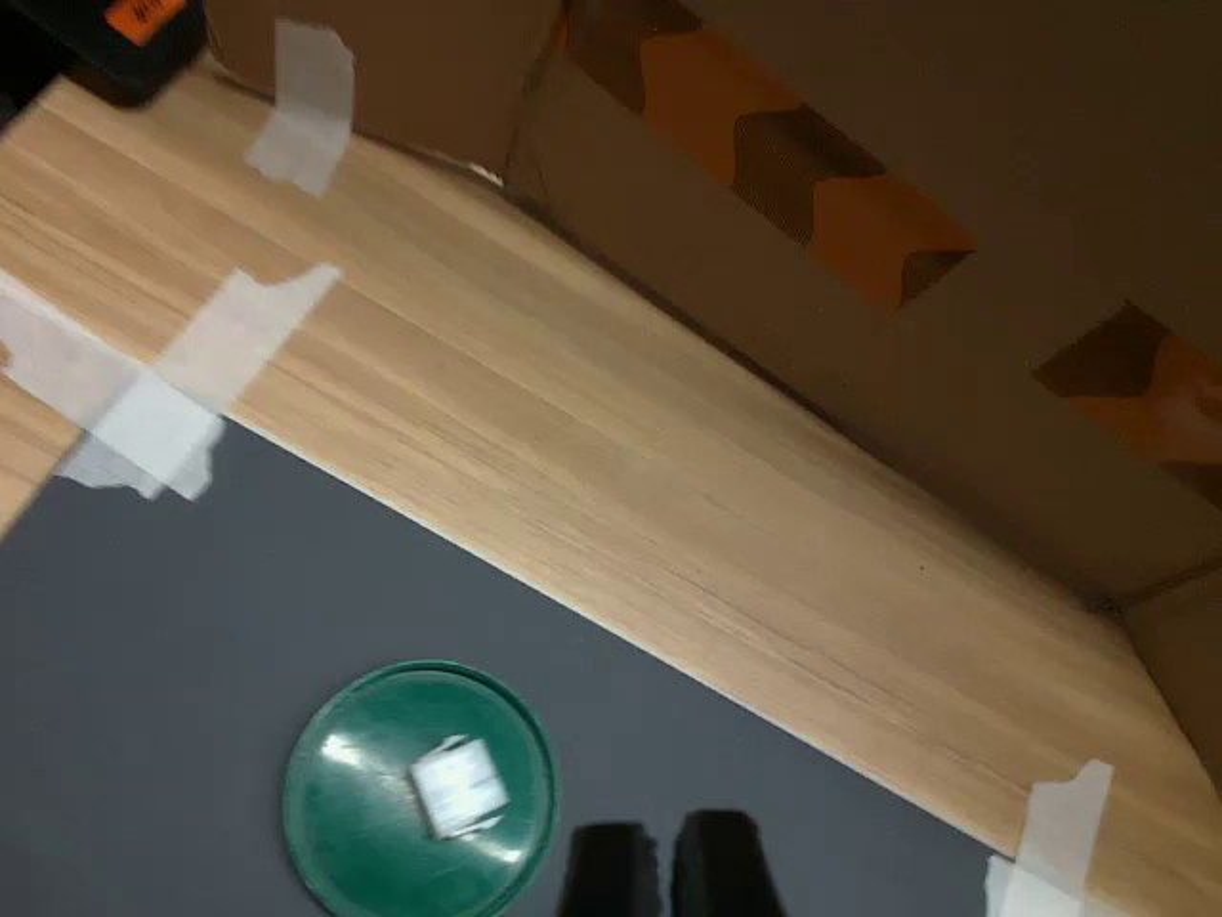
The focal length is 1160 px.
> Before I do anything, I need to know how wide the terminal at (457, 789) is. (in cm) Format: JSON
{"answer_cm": 2.6}
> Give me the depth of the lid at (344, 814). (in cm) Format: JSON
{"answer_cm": 38.2}
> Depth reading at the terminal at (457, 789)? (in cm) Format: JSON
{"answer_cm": 38.7}
